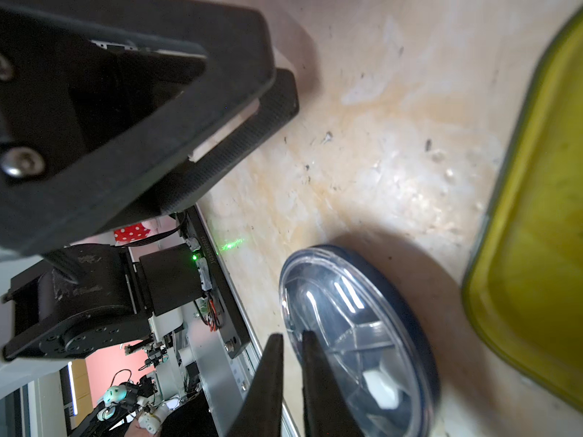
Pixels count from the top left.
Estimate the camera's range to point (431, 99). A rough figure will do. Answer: Roughly 0.07 metres.
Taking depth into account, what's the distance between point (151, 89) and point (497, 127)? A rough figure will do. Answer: Around 0.12 metres.
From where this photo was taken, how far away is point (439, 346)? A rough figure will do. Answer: It's 0.08 metres away.
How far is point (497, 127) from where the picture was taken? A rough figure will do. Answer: The depth is 0.06 metres.
